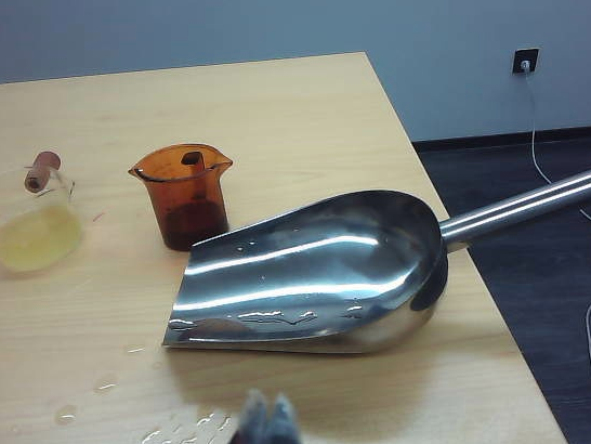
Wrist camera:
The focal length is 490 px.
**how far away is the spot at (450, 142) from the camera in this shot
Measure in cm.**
About 207 cm.

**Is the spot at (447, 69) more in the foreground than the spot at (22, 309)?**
No.

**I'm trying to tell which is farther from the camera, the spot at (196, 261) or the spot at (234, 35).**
The spot at (234, 35).

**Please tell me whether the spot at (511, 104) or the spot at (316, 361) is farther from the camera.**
The spot at (511, 104).

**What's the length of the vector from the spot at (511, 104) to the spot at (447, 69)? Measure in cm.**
About 33 cm.

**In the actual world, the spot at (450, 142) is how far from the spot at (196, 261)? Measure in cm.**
About 192 cm.

